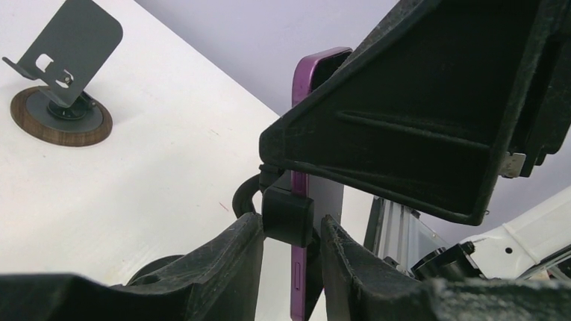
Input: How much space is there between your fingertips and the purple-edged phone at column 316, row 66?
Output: 6.7 cm
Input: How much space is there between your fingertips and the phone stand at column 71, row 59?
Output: 30.9 cm
